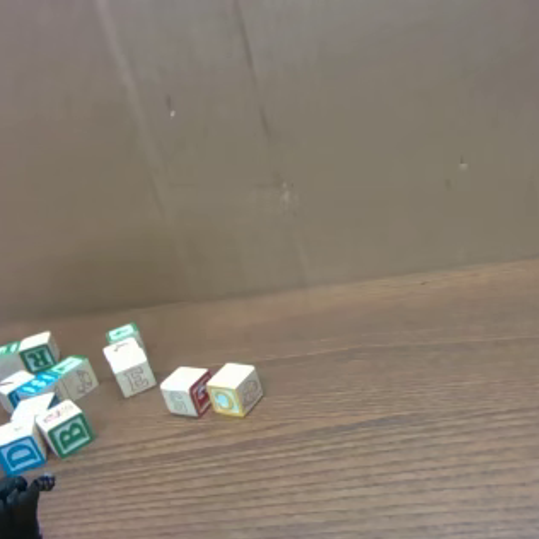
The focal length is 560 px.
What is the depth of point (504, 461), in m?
0.343
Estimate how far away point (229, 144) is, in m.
0.592
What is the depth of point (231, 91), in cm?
56.6
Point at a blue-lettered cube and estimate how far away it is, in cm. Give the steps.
Location: (17, 440)
Opposite edges: (10, 422), (26, 469)
Span in the image = √((26 - 10)² + (469 - 422)²) = 50 px
Physical span ≈ 4.0 cm
Distance = focal length × physical span / span in the image = 560 × 4.0 / 50 = 44.8 cm
